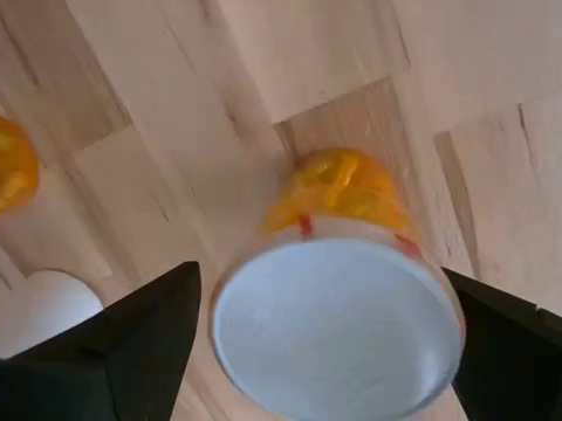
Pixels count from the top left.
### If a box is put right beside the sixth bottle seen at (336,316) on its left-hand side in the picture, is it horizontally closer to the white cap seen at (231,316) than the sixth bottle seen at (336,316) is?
yes

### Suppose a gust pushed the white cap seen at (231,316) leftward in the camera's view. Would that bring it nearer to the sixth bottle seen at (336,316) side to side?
no

